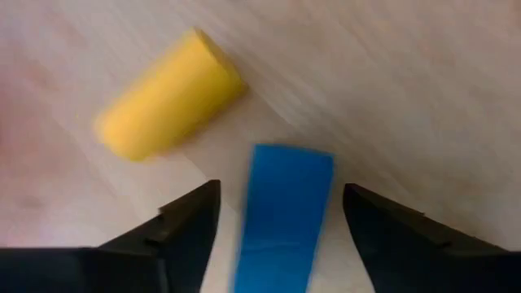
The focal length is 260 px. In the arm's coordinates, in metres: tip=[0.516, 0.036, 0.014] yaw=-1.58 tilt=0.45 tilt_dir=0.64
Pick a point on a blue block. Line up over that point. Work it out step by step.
Blue block: pixel (285, 212)
Spot straight below the gripper: (287, 194)
Offset right in the image ≈ 0.003 m
Offset up in the image ≈ -0.004 m
Image right, in the arm's axes = (cos(yaw), sin(yaw)) = (cos(-1.58), sin(-1.58)) = (-0.009, -1.000)
Image up, in the arm's axes = (-sin(yaw), cos(yaw)) = (1.000, -0.009)
Move = offset right × image right + offset up × image up = 0.003 × (-0.009, -1.000) + (-0.004) × (1.000, -0.009) = (-0.004, -0.003) m
New position = tip + move = (0.516, 0.036) + (-0.004, -0.003) = (0.512, 0.033) m
Length of the move = √((-0.004)² + (-0.003)²) = 0.005 m
Lined up before the move (within 0.02 m)? 0.005 < 0.02, so yes
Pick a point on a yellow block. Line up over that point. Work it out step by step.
Yellow block: pixel (167, 98)
Spot straight below the gripper: (287, 194)
Offset right in the image ≈ -0.045 m
Offset up in the image ≈ 0.040 m
Image right, in the arm's axes = (cos(yaw), sin(yaw)) = (cos(-1.58), sin(-1.58)) = (-0.009, -1.000)
Image up, in the arm's axes = (-sin(yaw), cos(yaw)) = (1.000, -0.009)
Move = offset right × image right + offset up × image up = -0.045 × (-0.009, -1.000) + 0.040 × (1.000, -0.009) = (0.040, 0.045) m
New position = tip + move = (0.516, 0.036) + (0.040, 0.045) = (0.556, 0.081) m
Length of the move = √(0.040² + 0.045²) = 0.060 m
Lined up before the move (within 0.02 m)? 0.060 ≥ 0.02, so no
